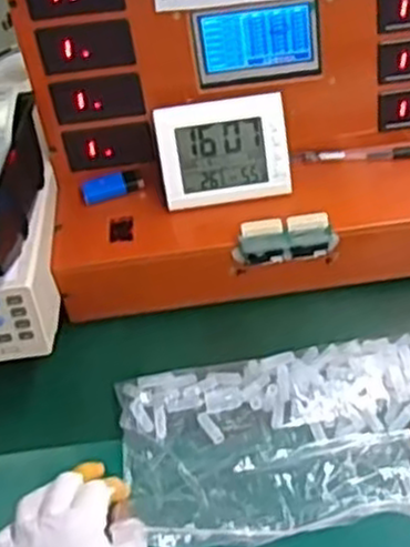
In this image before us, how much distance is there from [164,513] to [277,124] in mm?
324

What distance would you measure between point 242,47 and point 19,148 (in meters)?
0.214

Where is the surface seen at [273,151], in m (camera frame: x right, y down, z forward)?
(0.060, -0.108, 0.684)

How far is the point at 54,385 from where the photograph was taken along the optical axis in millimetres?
739

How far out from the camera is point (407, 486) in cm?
60.4

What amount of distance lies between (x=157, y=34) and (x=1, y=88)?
5.77 inches

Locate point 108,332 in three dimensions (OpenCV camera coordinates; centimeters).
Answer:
(-8.9, 5.2, 75.6)

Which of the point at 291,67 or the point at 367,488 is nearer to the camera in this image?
the point at 367,488

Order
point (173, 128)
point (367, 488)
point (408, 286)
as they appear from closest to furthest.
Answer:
point (367, 488) → point (173, 128) → point (408, 286)

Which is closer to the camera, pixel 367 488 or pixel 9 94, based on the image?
pixel 367 488

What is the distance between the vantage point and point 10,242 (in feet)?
2.094

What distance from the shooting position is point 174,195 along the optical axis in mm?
700

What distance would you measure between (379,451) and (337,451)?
0.033m

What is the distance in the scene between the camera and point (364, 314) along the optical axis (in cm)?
74.3

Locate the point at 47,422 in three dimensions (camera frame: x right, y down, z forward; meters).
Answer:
(-0.137, 0.126, 0.730)

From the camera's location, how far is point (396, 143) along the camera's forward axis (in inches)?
28.62

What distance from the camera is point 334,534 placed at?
60.8cm

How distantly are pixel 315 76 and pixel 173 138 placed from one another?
5.58 inches

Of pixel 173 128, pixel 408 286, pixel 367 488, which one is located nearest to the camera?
pixel 367 488

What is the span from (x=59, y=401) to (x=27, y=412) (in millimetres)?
28

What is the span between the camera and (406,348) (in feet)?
2.179

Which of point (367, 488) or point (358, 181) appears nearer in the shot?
point (367, 488)

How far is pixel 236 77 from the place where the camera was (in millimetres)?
697
